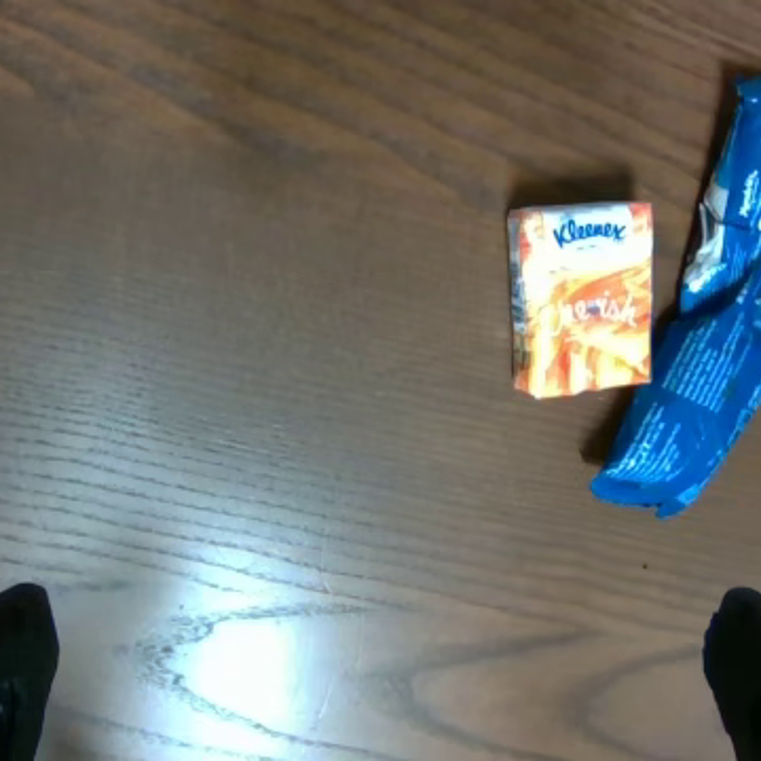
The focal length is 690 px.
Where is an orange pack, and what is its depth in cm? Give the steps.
Position in the image: (580, 246)
Endpoints: (579, 206), (586, 390)
Apparent size = sqrt((586 - 579)**2 + (390 - 206)**2) = 184 px
True size ~ 7.2 cm
Distance = focal length * true size / apparent size = 690 * 7.2 / 184 = 27.0 cm
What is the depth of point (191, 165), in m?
0.257
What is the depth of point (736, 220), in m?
0.277
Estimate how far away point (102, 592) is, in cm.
28.6
